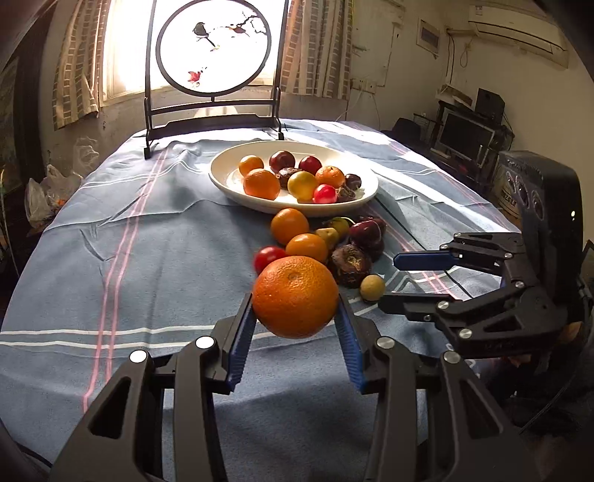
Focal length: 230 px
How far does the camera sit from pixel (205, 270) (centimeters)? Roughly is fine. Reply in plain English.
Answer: That's 20 cm.
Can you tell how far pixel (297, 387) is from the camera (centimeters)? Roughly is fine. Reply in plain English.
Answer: It's 11 cm away.
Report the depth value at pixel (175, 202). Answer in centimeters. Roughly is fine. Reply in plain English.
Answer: Maybe 28 cm.
